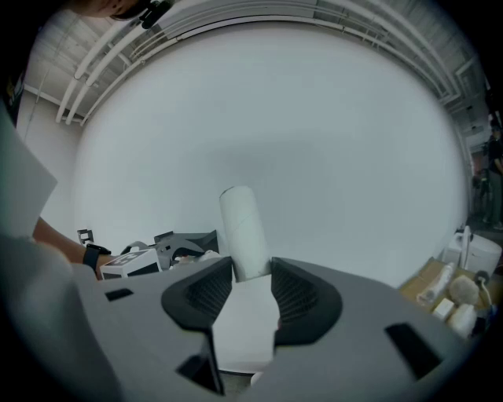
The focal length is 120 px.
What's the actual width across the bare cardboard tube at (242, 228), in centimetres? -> 3.8 centimetres
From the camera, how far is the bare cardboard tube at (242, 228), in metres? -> 0.113 metres
